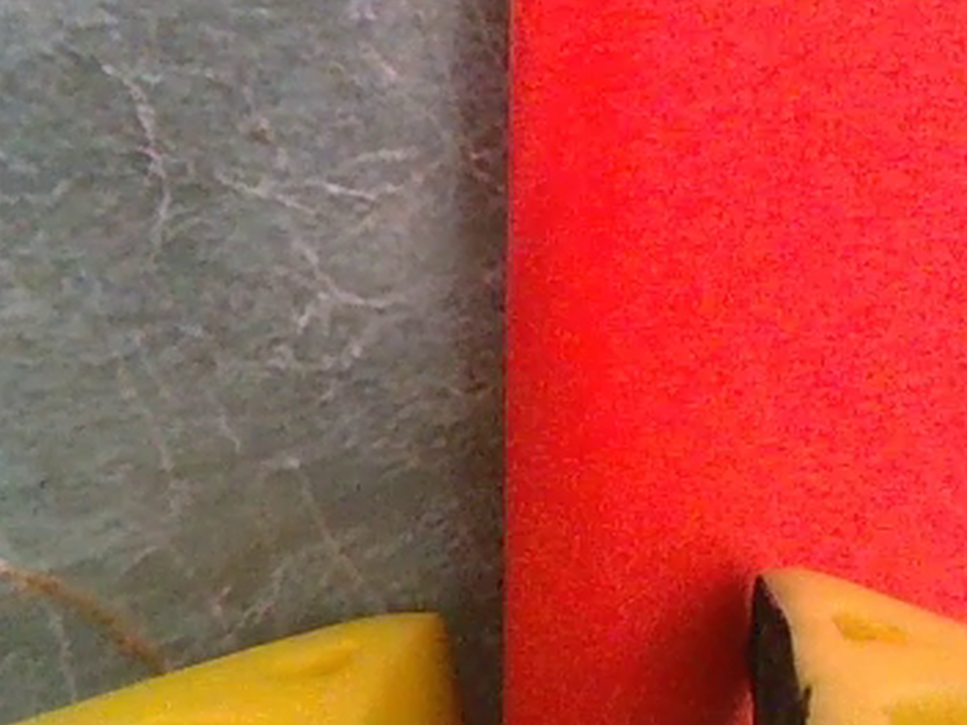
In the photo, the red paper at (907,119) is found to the right of the gripper.
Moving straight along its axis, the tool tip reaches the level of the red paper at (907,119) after 26 mm.
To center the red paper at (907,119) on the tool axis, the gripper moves 28 mm right and 38 mm up.
